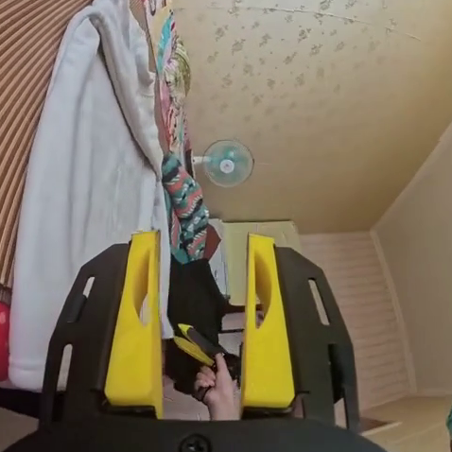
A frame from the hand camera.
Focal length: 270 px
Query: camera to the shirt located at (80,175) distance pls
Result: Approx. 0.32 metres
Query: camera to the wall fan located at (225,163) distance pls
Result: Approx. 2.10 metres
Query: What distance is there between the wall fan located at (225,163) and the shirt located at (80,175)?
Result: Approx. 1.89 metres
Query: Exceeds 0.7 metres in width: the wall fan located at (225,163)?
Result: No
